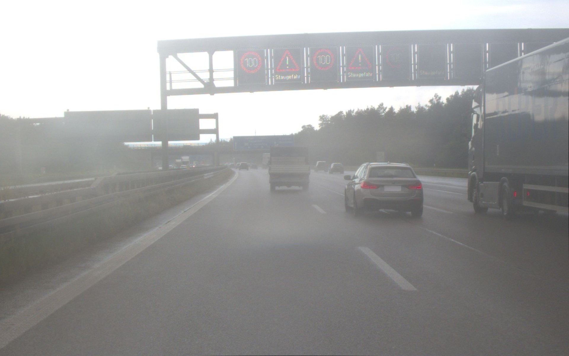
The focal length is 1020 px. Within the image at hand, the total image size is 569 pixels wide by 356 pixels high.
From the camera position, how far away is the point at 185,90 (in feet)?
176

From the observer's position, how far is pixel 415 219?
2546 centimetres

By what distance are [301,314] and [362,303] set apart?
87 centimetres

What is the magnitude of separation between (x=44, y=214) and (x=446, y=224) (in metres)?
12.3

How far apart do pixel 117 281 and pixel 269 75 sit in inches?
1624

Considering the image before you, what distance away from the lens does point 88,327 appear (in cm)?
915

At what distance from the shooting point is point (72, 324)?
9.57m

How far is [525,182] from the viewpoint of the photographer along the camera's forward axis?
2424cm

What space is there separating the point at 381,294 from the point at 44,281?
13.8 feet

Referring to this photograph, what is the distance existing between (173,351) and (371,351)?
5.11ft

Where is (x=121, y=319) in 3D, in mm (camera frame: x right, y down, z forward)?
(-1528, 1362, 9596)

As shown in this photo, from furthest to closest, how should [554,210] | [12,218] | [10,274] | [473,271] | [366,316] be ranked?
[554,210] > [12,218] > [473,271] > [10,274] > [366,316]

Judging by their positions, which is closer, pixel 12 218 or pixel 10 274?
pixel 10 274

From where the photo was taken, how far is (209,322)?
9.45 m

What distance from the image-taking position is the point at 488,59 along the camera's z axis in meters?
53.4

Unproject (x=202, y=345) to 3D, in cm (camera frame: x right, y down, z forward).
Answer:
(-65, 138, 826)

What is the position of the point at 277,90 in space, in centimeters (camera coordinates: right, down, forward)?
(-29, -439, 5331)

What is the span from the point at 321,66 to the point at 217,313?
144ft

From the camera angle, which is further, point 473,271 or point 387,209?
point 387,209

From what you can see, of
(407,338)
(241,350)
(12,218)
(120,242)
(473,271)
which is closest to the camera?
(241,350)

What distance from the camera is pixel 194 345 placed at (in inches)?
329

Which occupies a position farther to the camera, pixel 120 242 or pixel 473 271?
pixel 120 242

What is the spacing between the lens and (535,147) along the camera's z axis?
2414cm
